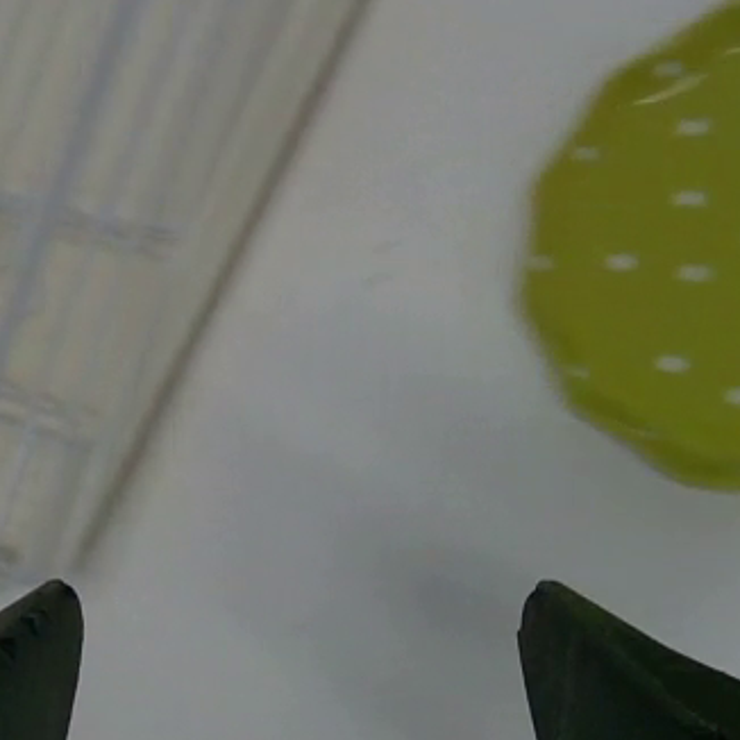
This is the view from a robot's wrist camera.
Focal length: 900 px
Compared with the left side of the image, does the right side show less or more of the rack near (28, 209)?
less

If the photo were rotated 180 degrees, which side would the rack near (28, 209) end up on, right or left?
right

